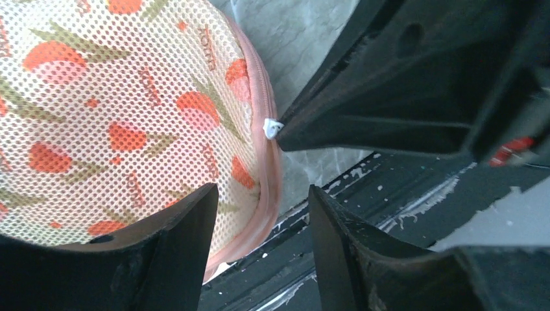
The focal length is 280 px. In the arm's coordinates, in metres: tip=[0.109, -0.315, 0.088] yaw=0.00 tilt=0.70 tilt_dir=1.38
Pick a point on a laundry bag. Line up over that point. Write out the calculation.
Laundry bag: at (138, 106)
Going straight down, the gripper lands at: (262, 189)
Gap right in the picture ≈ -0.069 m
Gap up in the picture ≈ 0.043 m
Picture right, in the arm's axes = (cos(yaw), sin(yaw)) = (cos(0.00), sin(0.00)) = (1.000, 0.000)
Picture up, in the arm's axes = (-sin(yaw), cos(yaw)) = (0.000, 1.000)
Move = gap right * picture right + gap up * picture up = -0.069 * (1.000, 0.000) + 0.043 * (0.000, 1.000) = (-0.069, 0.043) m
Target = tip + move = (0.109, -0.315) + (-0.069, 0.043) = (0.040, -0.272) m
Length of the move = sqrt((-0.069)^2 + 0.043^2) = 0.081 m
Lined up already (within 0.02 m)? 0.081 >= 0.02, so no
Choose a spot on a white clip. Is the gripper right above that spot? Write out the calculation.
White clip: at (272, 126)
Going straight down, the gripper lands at: (262, 189)
Gap right in the picture ≈ 0.003 m
Gap up in the picture ≈ 0.035 m
Picture right, in the arm's axes = (cos(yaw), sin(yaw)) = (cos(0.00), sin(0.00)) = (1.000, 0.000)
Picture up, in the arm's axes = (-sin(yaw), cos(yaw)) = (0.000, 1.000)
Move = gap right * picture right + gap up * picture up = 0.003 * (1.000, 0.000) + 0.035 * (0.000, 1.000) = (0.003, 0.035) m
Target = tip + move = (0.109, -0.315) + (0.003, 0.035) = (0.112, -0.280) m
Length of the move = sqrt(0.003^2 + 0.035^2) = 0.035 m
Lined up (within 0.02 m)? 0.035 >= 0.02, so no
